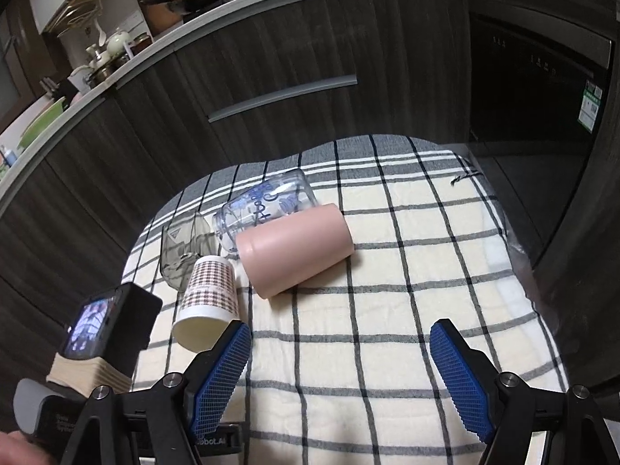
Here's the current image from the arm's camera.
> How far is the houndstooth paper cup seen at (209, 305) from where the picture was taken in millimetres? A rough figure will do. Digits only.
228
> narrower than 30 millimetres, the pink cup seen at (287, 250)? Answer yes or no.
no
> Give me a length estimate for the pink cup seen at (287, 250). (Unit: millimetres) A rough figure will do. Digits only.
105
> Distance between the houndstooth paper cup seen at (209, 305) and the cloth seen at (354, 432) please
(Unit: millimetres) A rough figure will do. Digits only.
169
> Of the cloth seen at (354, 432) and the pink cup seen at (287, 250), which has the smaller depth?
cloth
